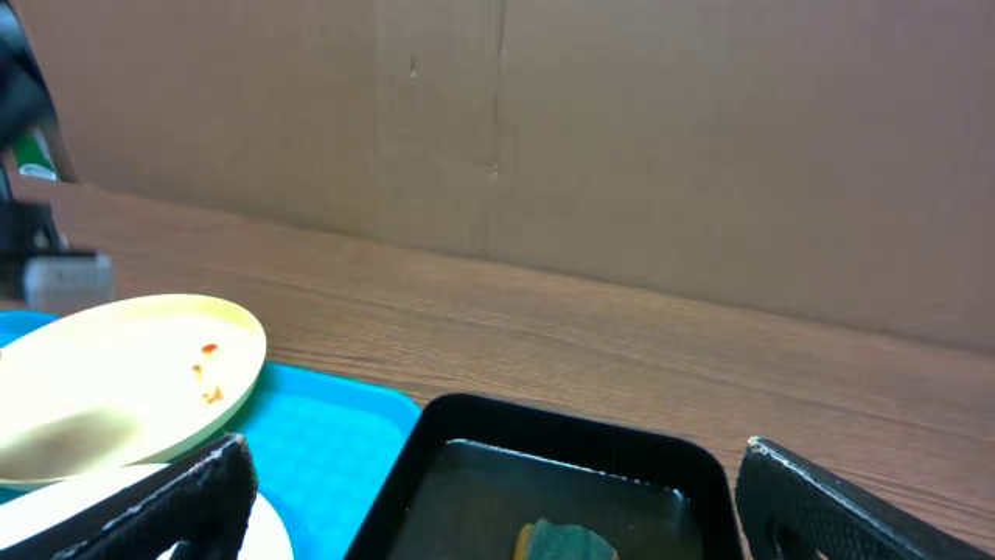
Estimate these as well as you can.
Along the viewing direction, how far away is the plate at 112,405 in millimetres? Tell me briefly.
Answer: That's 354 mm.
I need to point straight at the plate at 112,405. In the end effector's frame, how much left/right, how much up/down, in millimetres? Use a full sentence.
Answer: It's 271 mm left and 158 mm down in the gripper's frame.
